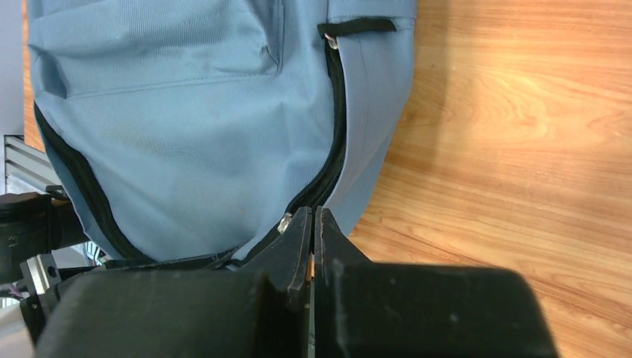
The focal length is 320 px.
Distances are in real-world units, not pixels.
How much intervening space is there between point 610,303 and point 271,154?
0.23 meters

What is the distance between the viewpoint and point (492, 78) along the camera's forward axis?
0.704ft

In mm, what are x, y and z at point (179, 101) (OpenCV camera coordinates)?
(-96, -55, 230)

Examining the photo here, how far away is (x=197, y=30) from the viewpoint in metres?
0.20

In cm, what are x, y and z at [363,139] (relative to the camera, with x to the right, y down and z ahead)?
(2.9, -2.2, 18.5)

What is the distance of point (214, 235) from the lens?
10.57 inches

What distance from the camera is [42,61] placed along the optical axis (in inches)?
10.06

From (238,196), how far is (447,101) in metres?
0.17

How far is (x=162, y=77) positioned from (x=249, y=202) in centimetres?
11.0

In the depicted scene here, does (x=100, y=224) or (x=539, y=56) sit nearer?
(x=539, y=56)

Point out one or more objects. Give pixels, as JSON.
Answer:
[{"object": "silver slider", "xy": [285, 222]}]

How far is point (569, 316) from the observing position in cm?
20.9

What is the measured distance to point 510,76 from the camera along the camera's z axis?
0.21 metres

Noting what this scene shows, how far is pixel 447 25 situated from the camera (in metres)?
0.22

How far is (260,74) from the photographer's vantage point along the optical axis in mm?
200

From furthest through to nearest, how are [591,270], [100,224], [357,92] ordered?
1. [100,224]
2. [591,270]
3. [357,92]

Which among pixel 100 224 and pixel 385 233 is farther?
pixel 100 224
